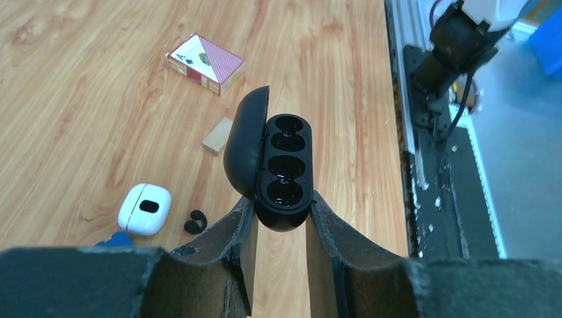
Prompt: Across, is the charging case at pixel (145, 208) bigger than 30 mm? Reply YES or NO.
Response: YES

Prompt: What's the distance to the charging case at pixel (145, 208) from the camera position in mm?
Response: 292

